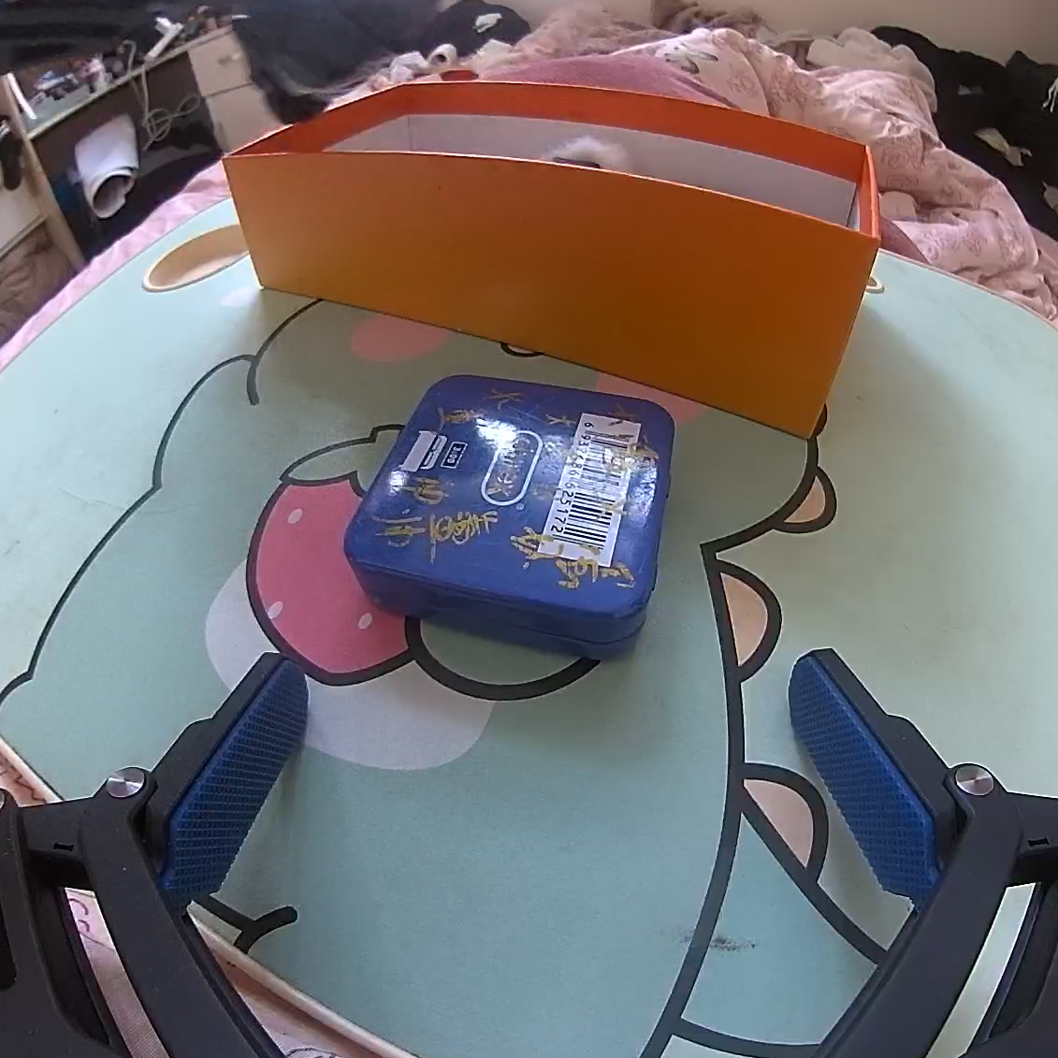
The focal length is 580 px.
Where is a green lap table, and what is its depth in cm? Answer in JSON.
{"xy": [921, 513], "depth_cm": 13.9}
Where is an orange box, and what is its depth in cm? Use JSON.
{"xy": [547, 279], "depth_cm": 16.1}
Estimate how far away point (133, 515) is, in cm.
14.7
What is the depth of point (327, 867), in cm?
8.8
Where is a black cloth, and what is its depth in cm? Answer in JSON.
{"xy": [485, 22], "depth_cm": 99.7}
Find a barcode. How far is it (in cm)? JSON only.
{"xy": [592, 493], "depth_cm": 11.9}
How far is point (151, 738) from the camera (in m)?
0.10
